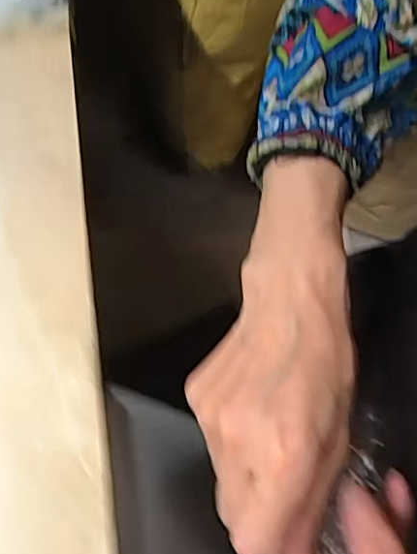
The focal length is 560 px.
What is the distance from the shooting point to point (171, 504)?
31.7 cm

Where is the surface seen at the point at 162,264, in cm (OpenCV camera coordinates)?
(-10.7, -3.2, 129.8)

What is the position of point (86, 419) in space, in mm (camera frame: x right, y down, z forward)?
(-63, 72, 297)

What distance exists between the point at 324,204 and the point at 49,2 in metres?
0.30

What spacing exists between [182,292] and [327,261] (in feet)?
3.47

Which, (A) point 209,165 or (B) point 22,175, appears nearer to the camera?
(B) point 22,175

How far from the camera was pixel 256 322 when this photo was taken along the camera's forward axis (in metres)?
0.28

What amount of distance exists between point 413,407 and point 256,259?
176 mm

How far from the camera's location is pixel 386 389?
0.41 meters

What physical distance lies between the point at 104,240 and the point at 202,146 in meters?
0.33

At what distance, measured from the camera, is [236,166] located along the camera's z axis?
1.17 m

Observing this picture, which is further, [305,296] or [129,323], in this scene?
[129,323]

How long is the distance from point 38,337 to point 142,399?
0.07 m

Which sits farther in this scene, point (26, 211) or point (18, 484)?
point (26, 211)

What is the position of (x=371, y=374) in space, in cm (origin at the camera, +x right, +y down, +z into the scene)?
(11.4, 6.6, 41.3)

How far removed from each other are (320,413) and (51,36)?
34.6 cm

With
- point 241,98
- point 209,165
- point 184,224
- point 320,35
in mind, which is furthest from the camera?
point 184,224

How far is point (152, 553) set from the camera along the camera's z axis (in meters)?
0.30

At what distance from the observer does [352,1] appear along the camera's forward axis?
12.79 inches

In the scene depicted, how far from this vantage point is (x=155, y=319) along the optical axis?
1340 millimetres

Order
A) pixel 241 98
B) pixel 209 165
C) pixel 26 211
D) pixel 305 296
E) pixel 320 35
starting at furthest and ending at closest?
pixel 209 165 > pixel 241 98 > pixel 26 211 > pixel 320 35 > pixel 305 296

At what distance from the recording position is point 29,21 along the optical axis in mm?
425

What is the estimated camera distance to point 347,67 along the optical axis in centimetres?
31.6
